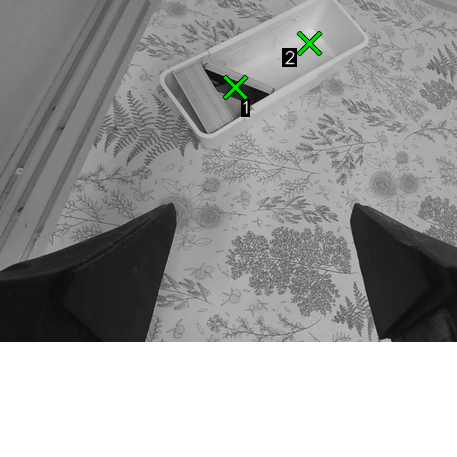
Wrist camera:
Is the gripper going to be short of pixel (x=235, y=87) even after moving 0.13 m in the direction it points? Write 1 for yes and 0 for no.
1
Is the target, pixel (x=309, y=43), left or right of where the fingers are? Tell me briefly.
Right, that's it.
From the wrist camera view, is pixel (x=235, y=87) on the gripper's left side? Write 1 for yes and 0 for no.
1
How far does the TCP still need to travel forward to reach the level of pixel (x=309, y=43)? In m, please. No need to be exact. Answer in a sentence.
That'd be 0.37 m.
